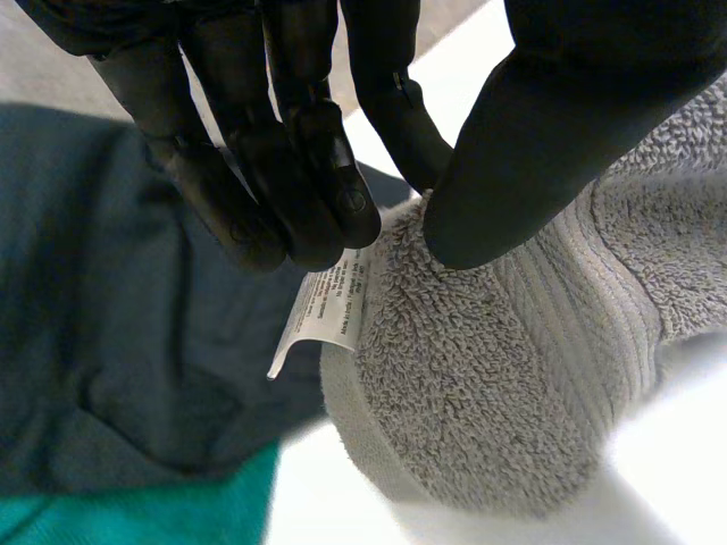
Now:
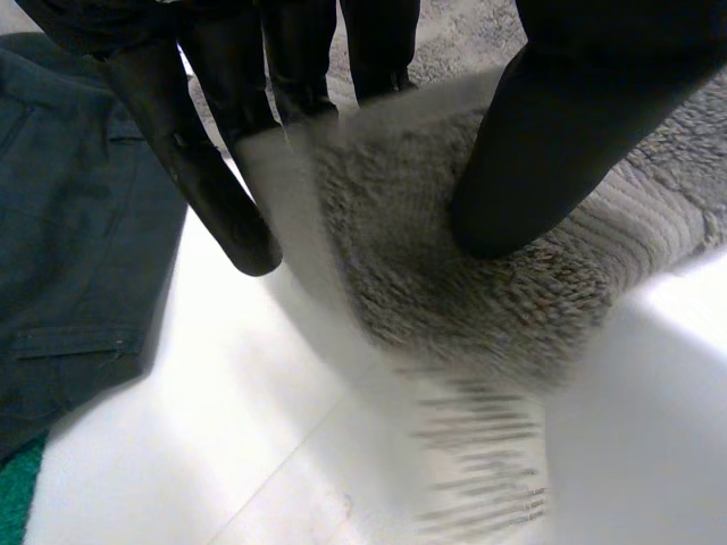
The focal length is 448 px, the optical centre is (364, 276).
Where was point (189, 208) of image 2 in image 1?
hidden
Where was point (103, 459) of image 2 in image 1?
[336, 460]
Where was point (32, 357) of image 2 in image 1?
[300, 374]
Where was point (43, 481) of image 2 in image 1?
[285, 470]
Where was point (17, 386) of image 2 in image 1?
[285, 394]
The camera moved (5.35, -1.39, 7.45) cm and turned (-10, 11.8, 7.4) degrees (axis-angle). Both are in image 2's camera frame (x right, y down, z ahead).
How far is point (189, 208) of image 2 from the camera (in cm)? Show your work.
Match in image 1: hidden, so can't triangulate
Depth by eye: about 24.5 cm
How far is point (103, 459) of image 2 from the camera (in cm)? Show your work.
Match in image 1: (336, 460)
Lens distortion: small
Without the rotation = (336, 460) rotated by (10, -11.8, -7.4) degrees = (264, 386)
Parallax in x = 264 - 103 = 161 px
Pixels from centre = 264 - 364 = -100 px
Depth = (focal length * move right - pixels from centre * move ahead) / parallax = (448 * 5.35 - (-100) * 7.45) / 161 = (2396.8 - (-745)) / 161 = 3141.8 / 161 = 19.5 cm
